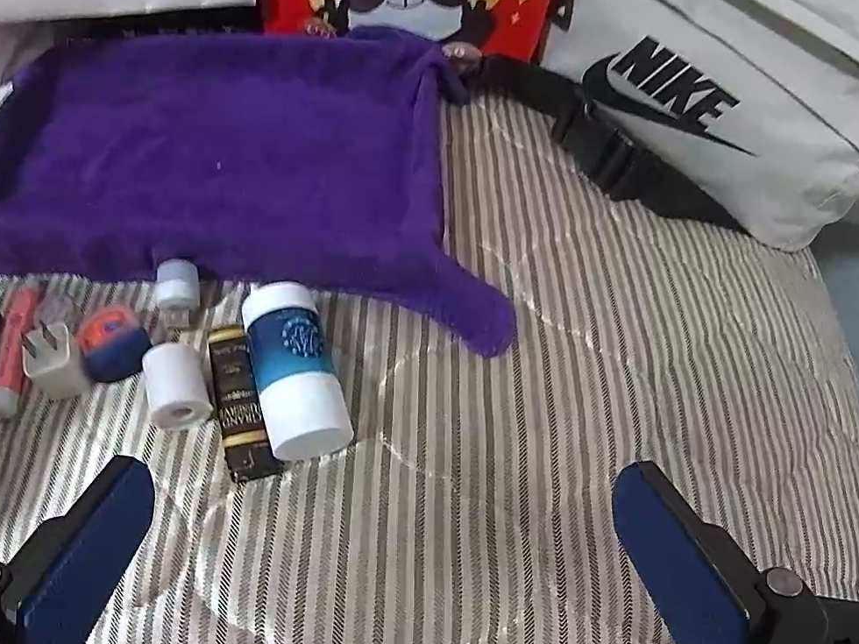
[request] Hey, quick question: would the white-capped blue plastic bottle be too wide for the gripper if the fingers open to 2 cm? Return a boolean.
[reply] true
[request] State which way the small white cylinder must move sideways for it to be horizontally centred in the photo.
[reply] right
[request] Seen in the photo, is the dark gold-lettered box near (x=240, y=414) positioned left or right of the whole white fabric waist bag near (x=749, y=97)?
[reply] left
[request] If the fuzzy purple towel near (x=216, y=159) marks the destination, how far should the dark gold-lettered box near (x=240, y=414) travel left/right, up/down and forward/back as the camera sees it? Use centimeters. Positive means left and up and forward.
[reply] +5, +15, +10
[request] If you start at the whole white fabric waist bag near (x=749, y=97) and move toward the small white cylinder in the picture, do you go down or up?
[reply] down
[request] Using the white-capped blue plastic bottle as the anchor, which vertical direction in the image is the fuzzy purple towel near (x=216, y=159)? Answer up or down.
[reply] up
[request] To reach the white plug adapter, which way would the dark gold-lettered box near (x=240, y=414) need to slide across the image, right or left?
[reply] left
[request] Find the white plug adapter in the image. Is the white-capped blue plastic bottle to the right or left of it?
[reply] right
